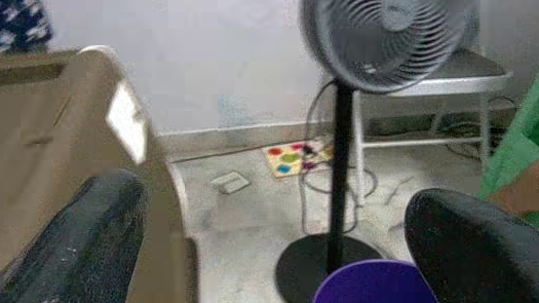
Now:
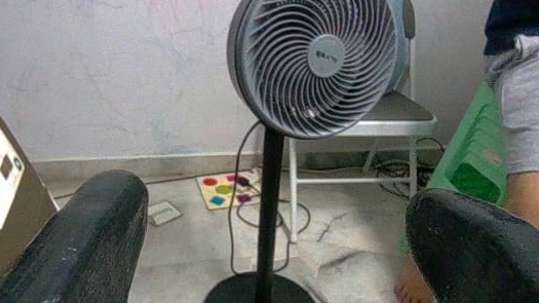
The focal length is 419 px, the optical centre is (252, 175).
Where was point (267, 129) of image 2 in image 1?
[338, 91]
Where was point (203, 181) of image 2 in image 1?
[268, 151]
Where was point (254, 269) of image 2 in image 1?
[324, 231]
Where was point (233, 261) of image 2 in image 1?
[303, 224]
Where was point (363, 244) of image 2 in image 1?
hidden
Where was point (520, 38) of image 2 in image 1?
out of view
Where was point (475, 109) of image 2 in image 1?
out of view
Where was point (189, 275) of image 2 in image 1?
[262, 238]
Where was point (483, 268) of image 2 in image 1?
on the gripper
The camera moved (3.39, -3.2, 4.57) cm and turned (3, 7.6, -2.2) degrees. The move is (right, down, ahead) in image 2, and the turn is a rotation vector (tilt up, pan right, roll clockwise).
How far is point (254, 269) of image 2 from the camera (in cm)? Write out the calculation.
Match in image 1: (324, 231)
Lens distortion: small
Corrected for the turn = (324, 231) rotated by (-3, -7.6, 2.2) degrees = (266, 254)
Shift in y = 254 − 269 = -15 px
Pixels from centre = 254 − 175 = 79 px
Depth = (focal length × move down − pixels from centre × move ahead) / shift = (419 × (-3.2) − 79 × 4.57) / (-15) = (-1340.8 − 361.03) / (-15) = -1701.83 / (-15) = 113.5 cm
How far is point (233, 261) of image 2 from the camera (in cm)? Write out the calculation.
Match in image 1: (303, 224)
Lens distortion: small
Corrected for the turn = (303, 224) rotated by (-3, -7.6, 2.2) degrees = (245, 247)
Shift in y = 247 − 261 = -14 px
Pixels from centre = 247 − 175 = 72 px
Depth = (focal length × move down − pixels from centre × move ahead) / shift = (419 × (-3.2) − 72 × 4.57) / (-14) = (-1340.8 − 329.04) / (-14) = -1669.84 / (-14) = 119.3 cm
